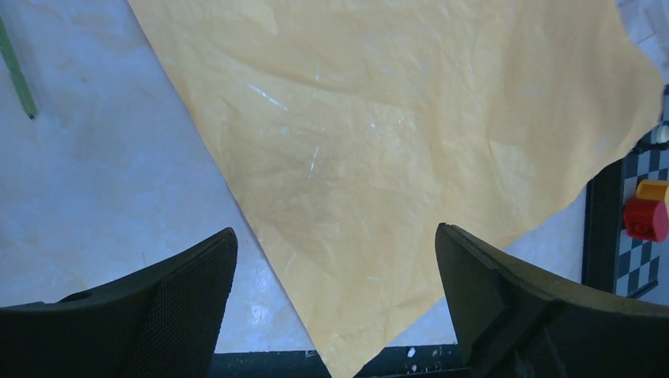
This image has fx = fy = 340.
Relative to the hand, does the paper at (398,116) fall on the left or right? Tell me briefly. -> Hmm, right.
